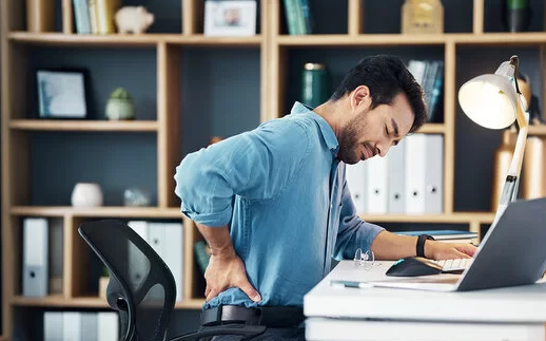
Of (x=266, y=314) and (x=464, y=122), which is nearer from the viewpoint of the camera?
(x=266, y=314)

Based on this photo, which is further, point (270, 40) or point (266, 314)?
point (270, 40)

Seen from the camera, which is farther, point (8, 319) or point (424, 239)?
point (8, 319)

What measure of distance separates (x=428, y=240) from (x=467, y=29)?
5.73ft

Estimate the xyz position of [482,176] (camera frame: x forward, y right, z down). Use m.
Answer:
(3.80, 0.91, 0.03)

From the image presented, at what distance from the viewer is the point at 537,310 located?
4.75 feet

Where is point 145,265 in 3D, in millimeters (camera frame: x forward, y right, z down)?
(1971, -288, 215)

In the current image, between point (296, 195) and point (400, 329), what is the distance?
1.79 feet

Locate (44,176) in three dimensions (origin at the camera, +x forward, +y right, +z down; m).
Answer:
(4.01, -1.05, 0.03)

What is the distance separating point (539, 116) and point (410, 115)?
5.61ft

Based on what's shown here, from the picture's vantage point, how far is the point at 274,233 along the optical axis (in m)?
1.97

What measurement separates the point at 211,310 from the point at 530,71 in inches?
89.7

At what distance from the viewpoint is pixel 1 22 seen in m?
3.64

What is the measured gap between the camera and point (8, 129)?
370 cm

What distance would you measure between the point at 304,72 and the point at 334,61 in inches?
11.4

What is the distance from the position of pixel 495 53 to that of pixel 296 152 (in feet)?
6.96

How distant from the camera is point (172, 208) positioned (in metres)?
3.66

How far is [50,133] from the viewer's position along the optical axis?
13.1 ft

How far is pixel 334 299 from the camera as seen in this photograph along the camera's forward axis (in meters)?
1.48

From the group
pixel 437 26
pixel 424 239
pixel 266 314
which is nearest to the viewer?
pixel 266 314

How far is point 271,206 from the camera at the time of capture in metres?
1.95

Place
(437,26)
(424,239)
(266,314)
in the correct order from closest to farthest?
(266,314) < (424,239) < (437,26)

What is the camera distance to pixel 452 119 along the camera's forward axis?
351 cm
